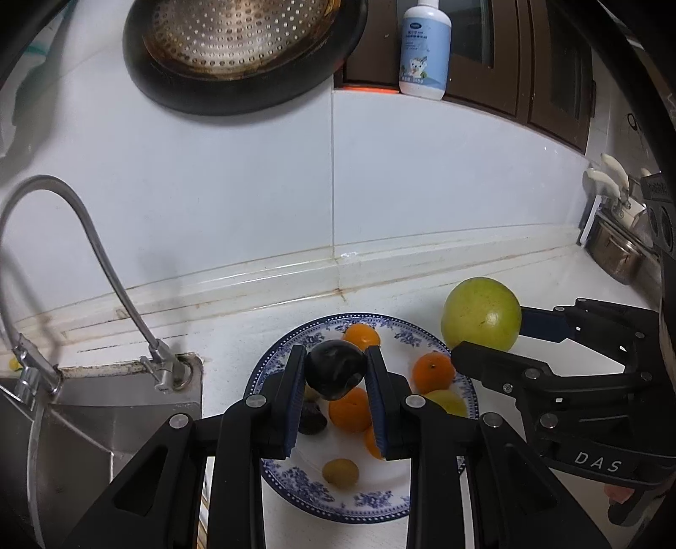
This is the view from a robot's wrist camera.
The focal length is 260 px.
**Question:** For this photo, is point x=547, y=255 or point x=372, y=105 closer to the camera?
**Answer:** point x=372, y=105

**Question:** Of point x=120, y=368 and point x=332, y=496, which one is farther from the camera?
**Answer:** point x=120, y=368

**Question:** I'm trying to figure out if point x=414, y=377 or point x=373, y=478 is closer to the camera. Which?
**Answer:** point x=373, y=478

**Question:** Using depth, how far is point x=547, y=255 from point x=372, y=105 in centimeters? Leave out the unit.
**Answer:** 50.8

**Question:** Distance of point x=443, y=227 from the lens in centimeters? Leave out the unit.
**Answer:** 35.4

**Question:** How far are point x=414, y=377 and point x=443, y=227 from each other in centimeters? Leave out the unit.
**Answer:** 23.0

